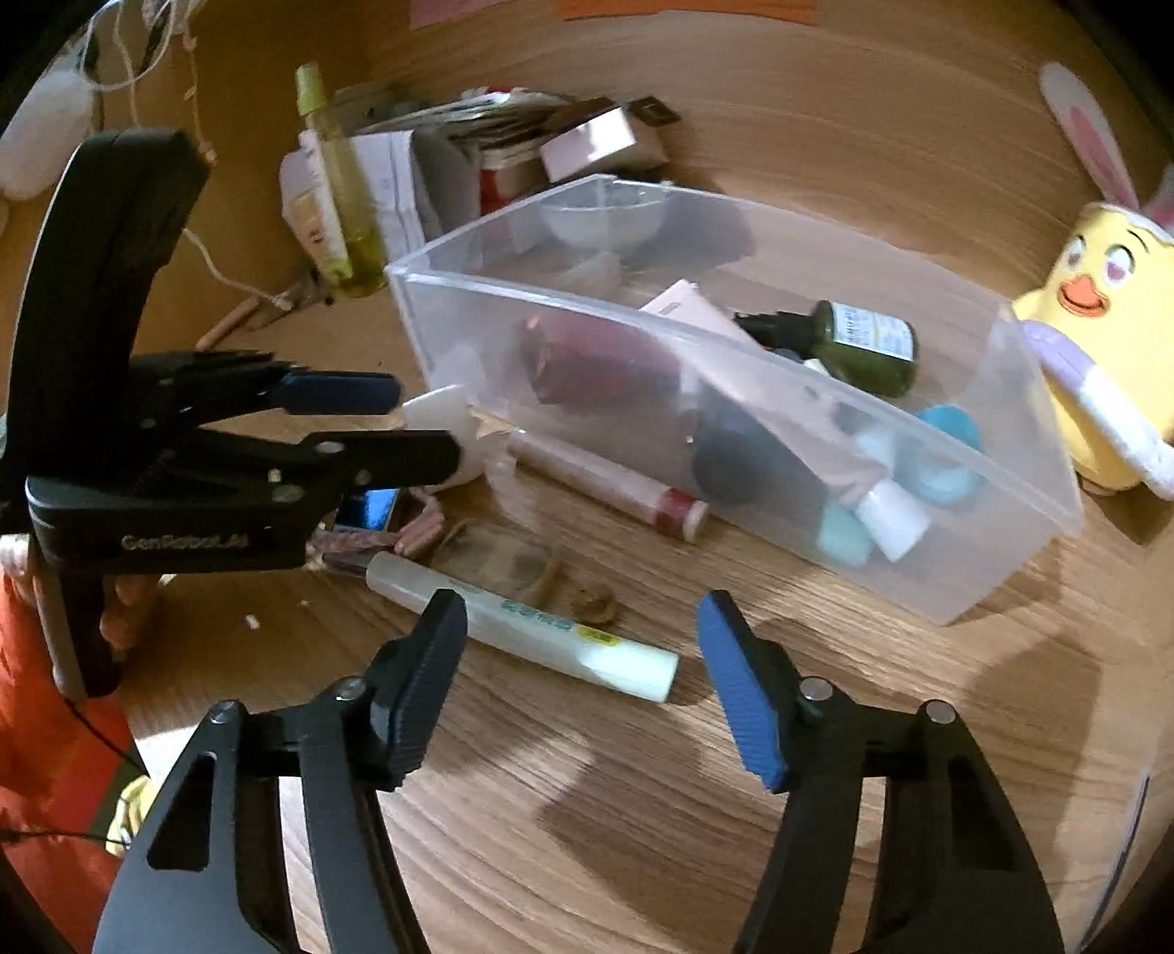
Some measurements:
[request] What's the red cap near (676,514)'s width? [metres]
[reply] About 0.017 meters
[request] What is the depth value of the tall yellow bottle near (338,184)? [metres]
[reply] About 0.256 meters
